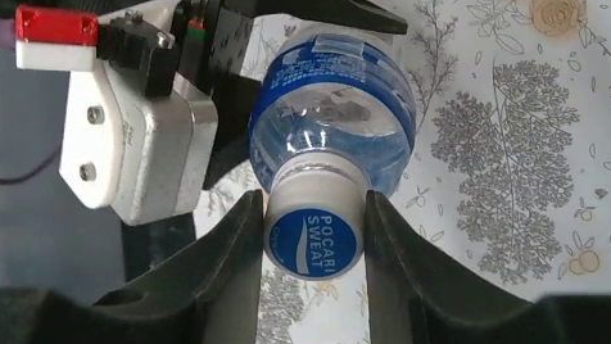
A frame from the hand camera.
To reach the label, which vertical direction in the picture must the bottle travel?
down
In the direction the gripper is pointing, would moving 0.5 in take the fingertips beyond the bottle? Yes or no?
No.
